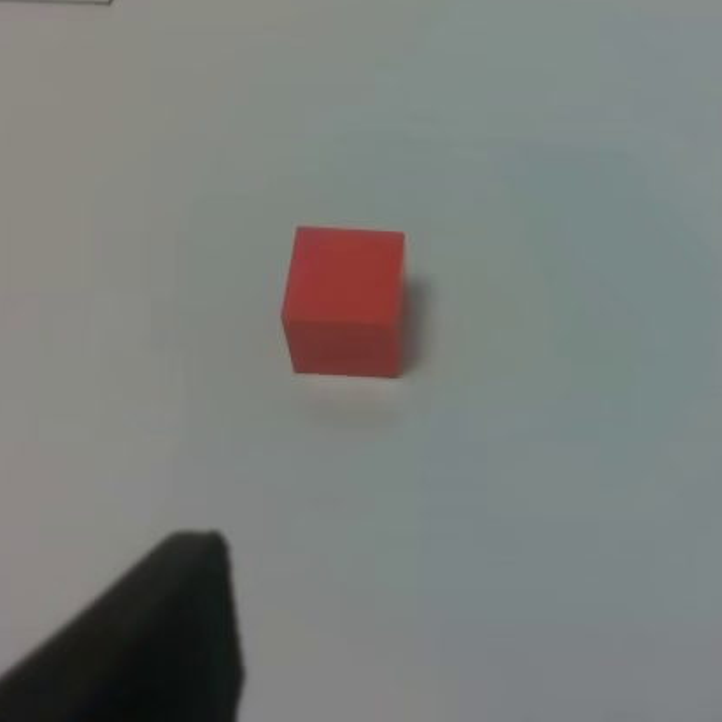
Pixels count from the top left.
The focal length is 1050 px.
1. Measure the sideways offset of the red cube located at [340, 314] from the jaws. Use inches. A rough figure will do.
2 in left.
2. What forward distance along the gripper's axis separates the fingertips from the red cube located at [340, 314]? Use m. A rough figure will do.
Roughly 0.25 m.
